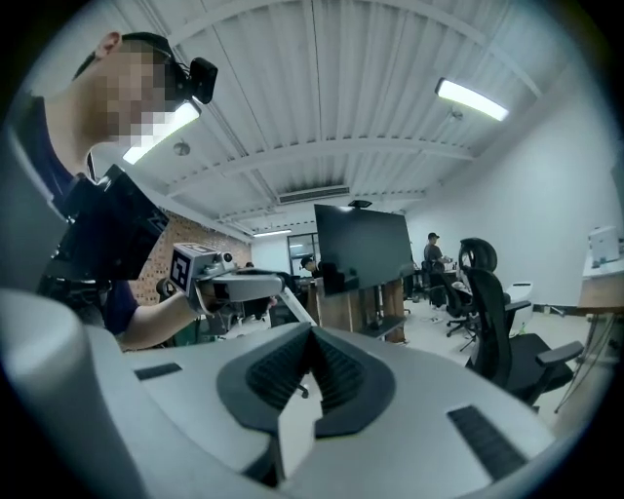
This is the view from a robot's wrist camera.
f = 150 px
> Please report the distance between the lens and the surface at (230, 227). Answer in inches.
Around 153.7 in.
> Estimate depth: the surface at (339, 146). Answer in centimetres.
Around 179.9 cm.
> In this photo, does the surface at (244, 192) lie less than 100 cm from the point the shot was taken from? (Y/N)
N.
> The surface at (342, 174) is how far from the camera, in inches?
Around 103.6 in.
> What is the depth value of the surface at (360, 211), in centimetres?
Around 130.6 cm.
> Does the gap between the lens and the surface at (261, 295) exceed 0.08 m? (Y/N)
Y.
